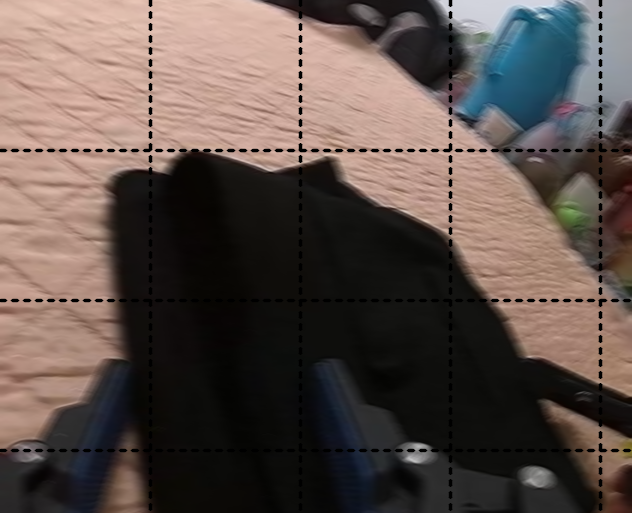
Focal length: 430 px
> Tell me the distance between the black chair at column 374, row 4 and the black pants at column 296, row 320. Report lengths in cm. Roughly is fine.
81 centimeters.
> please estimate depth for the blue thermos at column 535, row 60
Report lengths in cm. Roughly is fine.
68 centimeters.
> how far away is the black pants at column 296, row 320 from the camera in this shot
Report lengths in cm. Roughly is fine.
14 centimeters.
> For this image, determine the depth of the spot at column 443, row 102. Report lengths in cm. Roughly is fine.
74 centimeters.
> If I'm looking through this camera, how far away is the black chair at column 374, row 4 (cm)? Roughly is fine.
75 centimeters.
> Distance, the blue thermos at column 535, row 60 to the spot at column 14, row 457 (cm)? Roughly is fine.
88 centimeters.
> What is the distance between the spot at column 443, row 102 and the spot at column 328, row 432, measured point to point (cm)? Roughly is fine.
75 centimeters.
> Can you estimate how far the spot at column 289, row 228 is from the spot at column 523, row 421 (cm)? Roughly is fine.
14 centimeters.
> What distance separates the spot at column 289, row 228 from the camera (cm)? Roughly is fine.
15 centimeters.
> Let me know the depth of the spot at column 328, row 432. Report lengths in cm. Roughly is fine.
11 centimeters.
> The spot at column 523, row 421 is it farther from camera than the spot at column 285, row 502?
Yes.
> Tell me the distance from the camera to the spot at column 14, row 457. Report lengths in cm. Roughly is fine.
6 centimeters.
